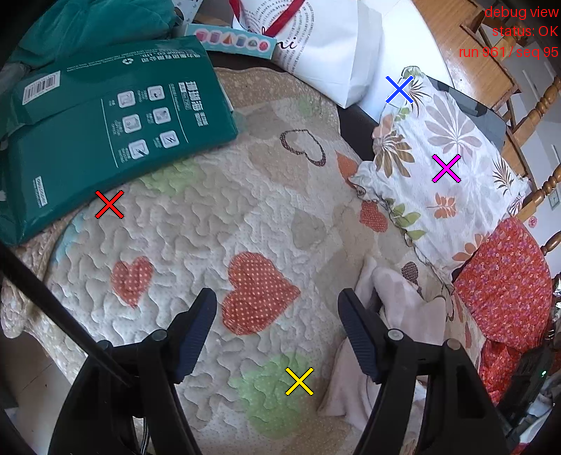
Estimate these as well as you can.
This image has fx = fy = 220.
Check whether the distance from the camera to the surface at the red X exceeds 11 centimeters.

yes

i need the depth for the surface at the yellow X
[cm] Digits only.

19.2

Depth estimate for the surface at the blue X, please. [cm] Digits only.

41.1

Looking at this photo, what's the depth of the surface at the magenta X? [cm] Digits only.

37.9

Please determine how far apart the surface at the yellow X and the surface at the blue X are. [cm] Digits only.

66.2

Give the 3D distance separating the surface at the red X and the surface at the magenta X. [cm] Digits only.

62.4

